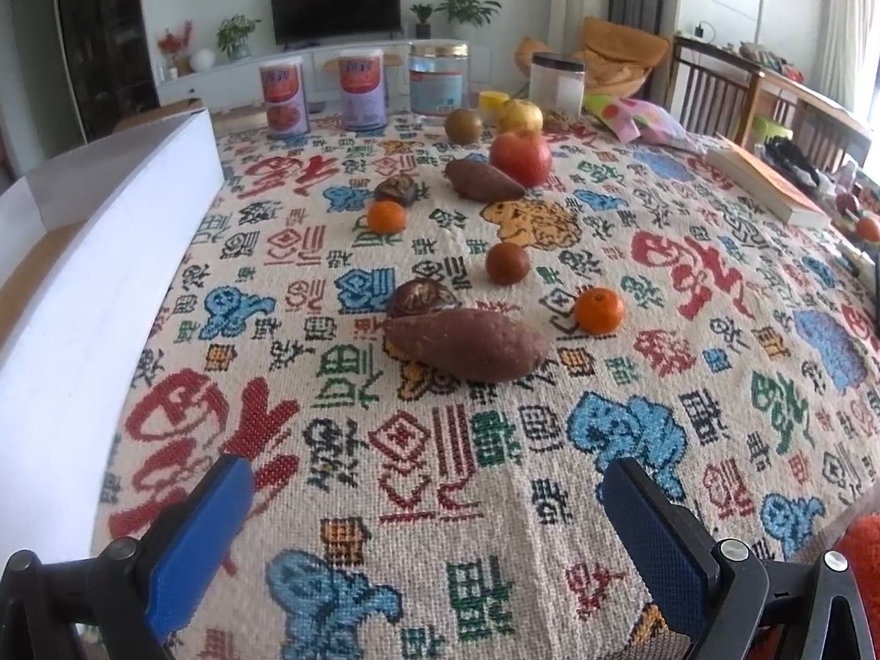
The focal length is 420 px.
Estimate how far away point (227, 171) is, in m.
0.469
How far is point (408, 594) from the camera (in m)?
0.160
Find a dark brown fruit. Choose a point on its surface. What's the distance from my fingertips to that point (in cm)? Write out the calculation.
Where the fingertips would meet: at (425, 449), depth ≈ 13.1 cm
Dark brown fruit: at (422, 298), depth ≈ 25.7 cm
Ahead = object depth - fingertip depth = 25.7 - 13.1 = 12.6 cm
Right of the fingertips ≈ -0.2 cm
Down from the fingertips ≈ -5.9 cm
Straight-line distance = √(ahead² + right² + down²) = √(12.6² + (-0.2)² + (-5.9)²) = 13.9 cm
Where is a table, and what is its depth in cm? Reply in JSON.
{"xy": [500, 658], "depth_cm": 13.7}
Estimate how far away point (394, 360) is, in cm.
25.3
